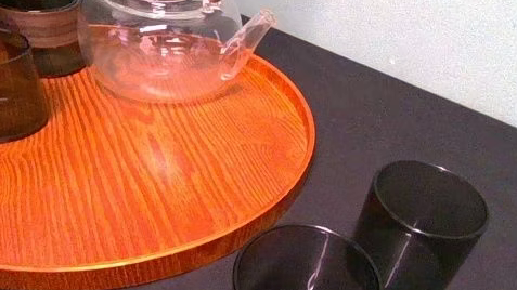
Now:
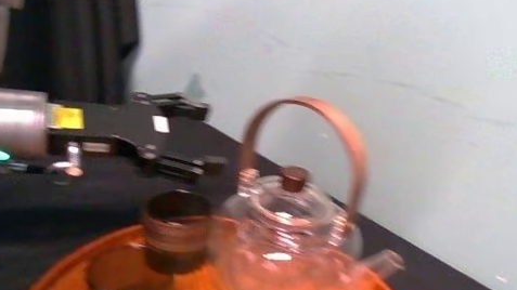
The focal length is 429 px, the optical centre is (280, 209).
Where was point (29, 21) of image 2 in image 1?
out of view
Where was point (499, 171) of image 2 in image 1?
out of view
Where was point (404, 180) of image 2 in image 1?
out of view
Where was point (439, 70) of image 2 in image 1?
out of view
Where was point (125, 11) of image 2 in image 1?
out of view
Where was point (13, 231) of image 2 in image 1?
out of view
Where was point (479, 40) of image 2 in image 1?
out of view
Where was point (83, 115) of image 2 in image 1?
out of view
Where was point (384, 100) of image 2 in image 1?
out of view
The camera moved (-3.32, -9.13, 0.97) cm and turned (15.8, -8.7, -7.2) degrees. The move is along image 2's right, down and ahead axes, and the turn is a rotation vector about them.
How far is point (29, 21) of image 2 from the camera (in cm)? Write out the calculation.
Match in image 1: out of view, so can't triangulate
Estimated depth ≈ 91.9 cm
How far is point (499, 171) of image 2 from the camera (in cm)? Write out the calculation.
Match in image 1: out of view, so can't triangulate
Estimated depth ≈ 45.1 cm
